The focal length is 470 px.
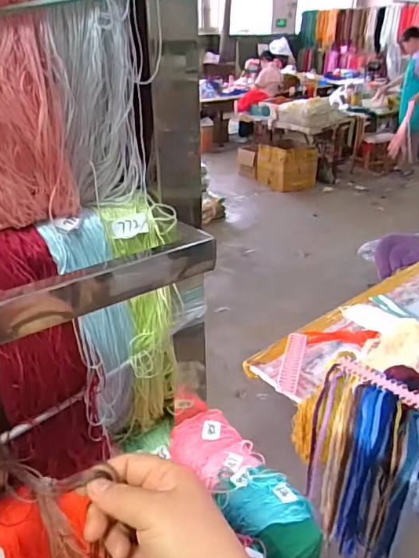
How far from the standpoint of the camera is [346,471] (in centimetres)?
120.7

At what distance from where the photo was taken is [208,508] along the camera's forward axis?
1.039 feet

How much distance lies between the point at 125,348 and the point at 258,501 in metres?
0.218

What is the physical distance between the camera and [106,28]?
1.188 ft

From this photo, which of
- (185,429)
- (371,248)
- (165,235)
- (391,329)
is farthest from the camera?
(371,248)

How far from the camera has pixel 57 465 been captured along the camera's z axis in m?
0.447

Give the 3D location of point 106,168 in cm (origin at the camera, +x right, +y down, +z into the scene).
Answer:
(-8.9, -9.5, 40.9)

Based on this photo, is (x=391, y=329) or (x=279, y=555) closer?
(x=279, y=555)

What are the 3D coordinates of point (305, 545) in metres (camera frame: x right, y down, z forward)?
(0.097, 0.268, 0.467)

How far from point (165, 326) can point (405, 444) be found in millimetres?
911

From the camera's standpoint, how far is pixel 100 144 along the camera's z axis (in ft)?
1.307

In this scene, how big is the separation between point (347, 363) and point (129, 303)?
3.321ft

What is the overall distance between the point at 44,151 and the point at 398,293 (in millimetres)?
1733

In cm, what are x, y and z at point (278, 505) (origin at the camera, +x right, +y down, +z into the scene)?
(7.4, 24.0, 49.4)

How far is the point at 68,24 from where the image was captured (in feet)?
1.131

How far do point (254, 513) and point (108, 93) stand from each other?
0.427 metres

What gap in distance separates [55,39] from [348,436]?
1112 millimetres

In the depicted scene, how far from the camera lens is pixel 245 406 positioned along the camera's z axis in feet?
7.154

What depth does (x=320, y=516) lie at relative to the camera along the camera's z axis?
4.375 feet

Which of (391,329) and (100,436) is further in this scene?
(391,329)

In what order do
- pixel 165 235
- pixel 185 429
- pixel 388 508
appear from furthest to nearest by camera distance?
pixel 388 508, pixel 185 429, pixel 165 235

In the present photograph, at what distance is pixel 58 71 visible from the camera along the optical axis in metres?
0.346
